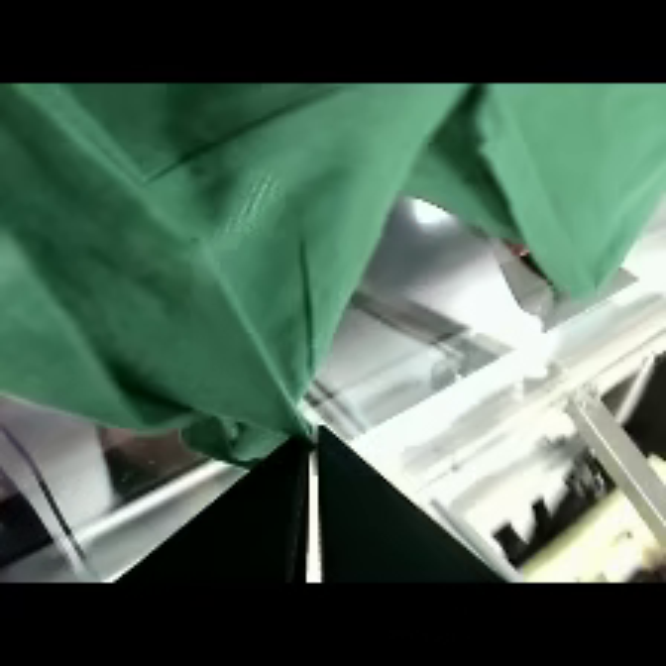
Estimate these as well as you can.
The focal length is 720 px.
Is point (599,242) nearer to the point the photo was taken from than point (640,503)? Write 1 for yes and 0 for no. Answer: 1
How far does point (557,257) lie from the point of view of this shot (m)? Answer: The depth is 0.394 meters.
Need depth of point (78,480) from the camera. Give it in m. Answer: It's roughly 0.311 meters from the lens.
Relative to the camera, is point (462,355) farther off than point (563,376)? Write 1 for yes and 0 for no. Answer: 0
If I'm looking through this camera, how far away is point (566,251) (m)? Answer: It's about 0.400 meters away.
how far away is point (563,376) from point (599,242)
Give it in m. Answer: Roughly 0.192 meters in a straight line.
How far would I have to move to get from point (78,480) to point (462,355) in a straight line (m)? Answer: 0.260 meters
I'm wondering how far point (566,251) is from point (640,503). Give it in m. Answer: Straight line: 0.234 meters.
